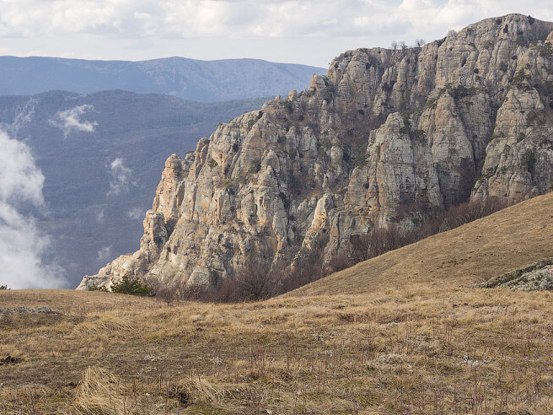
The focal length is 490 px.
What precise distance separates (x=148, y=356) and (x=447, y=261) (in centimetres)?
2798

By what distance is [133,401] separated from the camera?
26.8 ft

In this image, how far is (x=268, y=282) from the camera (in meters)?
72.2

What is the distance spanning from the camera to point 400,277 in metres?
35.6

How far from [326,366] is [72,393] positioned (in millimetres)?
4662

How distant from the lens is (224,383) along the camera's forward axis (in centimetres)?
890

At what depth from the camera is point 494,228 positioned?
139 feet

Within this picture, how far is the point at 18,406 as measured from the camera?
8.22 metres

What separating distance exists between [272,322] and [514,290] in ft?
36.5

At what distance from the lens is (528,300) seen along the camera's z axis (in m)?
17.2

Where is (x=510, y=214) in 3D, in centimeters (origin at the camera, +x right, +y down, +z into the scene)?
(2333, 74, 4675)

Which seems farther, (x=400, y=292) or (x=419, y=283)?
(x=419, y=283)

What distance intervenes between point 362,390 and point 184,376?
3.55 metres

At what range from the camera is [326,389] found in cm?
869

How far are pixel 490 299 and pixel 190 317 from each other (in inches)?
446

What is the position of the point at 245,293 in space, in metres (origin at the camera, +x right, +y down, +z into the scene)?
(-2.99, 8.71, 50.96)

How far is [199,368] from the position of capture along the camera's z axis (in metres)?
10.8

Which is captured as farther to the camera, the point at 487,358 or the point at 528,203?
the point at 528,203

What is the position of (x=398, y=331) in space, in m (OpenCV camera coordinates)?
(3.46, 3.50, 13.68)

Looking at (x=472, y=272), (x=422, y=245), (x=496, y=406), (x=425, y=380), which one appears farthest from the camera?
(x=422, y=245)

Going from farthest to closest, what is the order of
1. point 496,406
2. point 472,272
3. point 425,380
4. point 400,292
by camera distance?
1. point 472,272
2. point 400,292
3. point 425,380
4. point 496,406

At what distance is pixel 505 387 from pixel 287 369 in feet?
13.6

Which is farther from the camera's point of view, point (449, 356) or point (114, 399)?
point (449, 356)
